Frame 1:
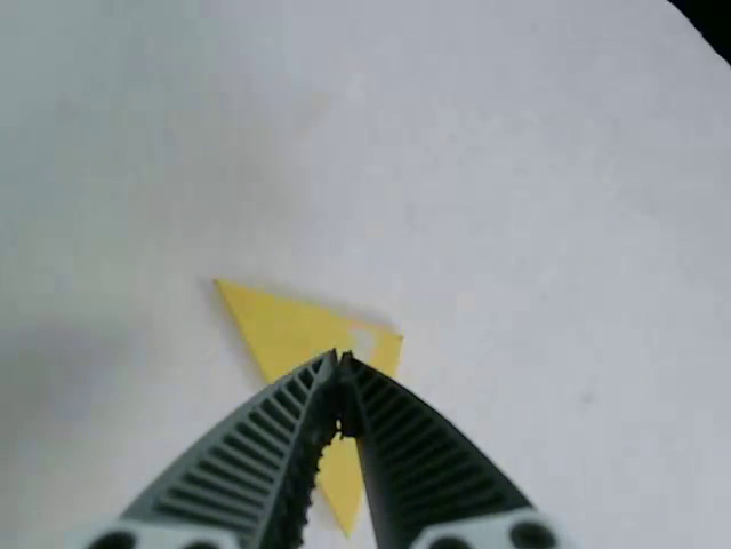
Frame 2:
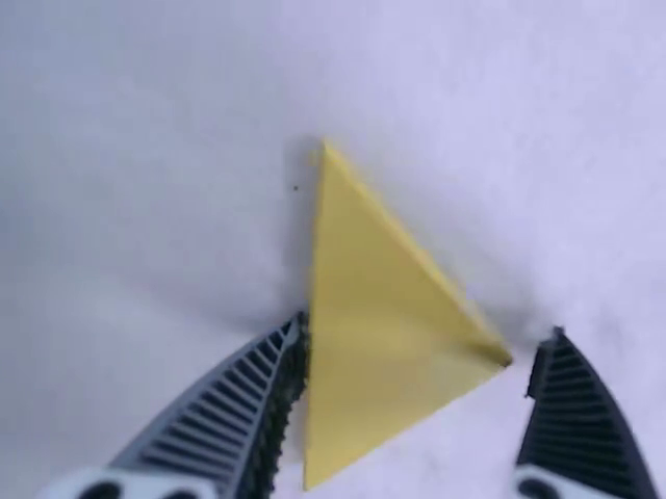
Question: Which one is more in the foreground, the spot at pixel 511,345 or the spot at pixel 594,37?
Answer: the spot at pixel 594,37

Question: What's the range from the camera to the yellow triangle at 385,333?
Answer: ~11.8cm

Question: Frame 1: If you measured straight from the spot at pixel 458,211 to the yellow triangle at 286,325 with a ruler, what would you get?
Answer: ~8.2cm

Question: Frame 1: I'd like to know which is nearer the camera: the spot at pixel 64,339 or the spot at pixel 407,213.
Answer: the spot at pixel 64,339

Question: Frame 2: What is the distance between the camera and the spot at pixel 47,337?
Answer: ~12.3cm

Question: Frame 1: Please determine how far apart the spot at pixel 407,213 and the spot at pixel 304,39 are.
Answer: ~8.0cm

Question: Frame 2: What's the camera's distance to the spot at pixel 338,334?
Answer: ~11.9cm

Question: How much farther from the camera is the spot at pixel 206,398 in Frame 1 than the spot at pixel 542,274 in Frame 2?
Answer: 6.5cm

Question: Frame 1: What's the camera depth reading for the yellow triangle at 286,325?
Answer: ~18.9cm

